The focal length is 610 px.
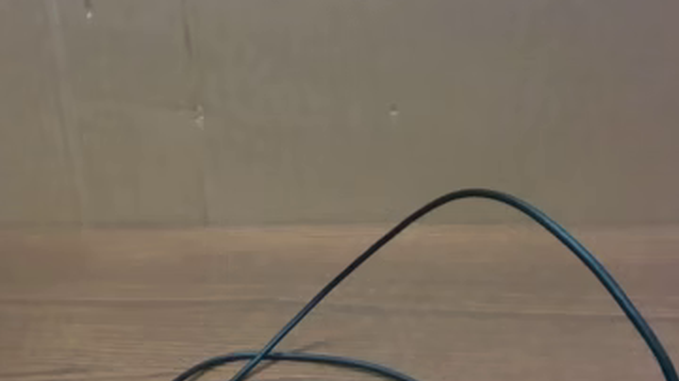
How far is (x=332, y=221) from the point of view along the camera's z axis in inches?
25.03

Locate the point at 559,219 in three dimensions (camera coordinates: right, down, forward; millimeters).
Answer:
(210, 30, 622)

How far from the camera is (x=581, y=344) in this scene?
0.431 m

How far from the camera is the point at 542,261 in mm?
545

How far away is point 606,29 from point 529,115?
0.300 feet

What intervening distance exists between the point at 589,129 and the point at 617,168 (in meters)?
0.047

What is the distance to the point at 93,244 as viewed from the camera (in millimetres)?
601

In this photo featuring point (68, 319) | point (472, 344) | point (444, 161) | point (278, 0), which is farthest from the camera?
point (444, 161)

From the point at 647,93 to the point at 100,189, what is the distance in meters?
0.532

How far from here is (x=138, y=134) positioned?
61.4cm

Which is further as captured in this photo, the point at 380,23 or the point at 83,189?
the point at 83,189

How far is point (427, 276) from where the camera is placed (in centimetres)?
52.3

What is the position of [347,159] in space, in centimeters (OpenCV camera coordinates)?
(0.7, -3.0, 61.2)

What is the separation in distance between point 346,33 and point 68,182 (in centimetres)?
33.1

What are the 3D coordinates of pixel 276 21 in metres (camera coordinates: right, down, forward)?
(-0.059, -0.154, 0.572)

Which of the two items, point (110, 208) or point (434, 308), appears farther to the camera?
point (110, 208)

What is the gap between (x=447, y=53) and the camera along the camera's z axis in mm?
576

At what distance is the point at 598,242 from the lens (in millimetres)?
579

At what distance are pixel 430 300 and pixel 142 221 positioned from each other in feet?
1.087

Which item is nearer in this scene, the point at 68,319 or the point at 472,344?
the point at 472,344

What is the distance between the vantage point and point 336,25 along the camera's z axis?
22.51 inches

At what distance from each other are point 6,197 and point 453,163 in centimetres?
48.1

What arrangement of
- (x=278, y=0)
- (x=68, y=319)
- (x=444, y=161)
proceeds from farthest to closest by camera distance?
(x=444, y=161)
(x=278, y=0)
(x=68, y=319)
